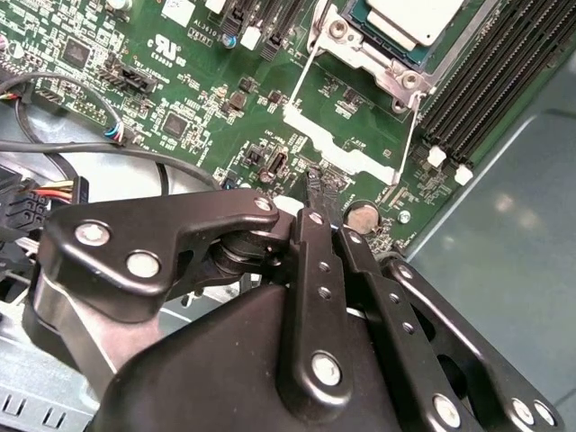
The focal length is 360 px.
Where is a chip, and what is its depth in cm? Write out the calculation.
Position in the image: (76, 53)
Opposite edges: (71, 64), (81, 43)
Size in the image = √((81 - 71)² + (64 - 43)²) = 23 px
Actual size ≈ 1.2 cm
Distance from the camera = focal length × actual size / size in the image = 360 × 1.2 / 23 = 18.8 cm
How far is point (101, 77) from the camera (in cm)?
18.5
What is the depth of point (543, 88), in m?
0.20
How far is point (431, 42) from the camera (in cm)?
17.6
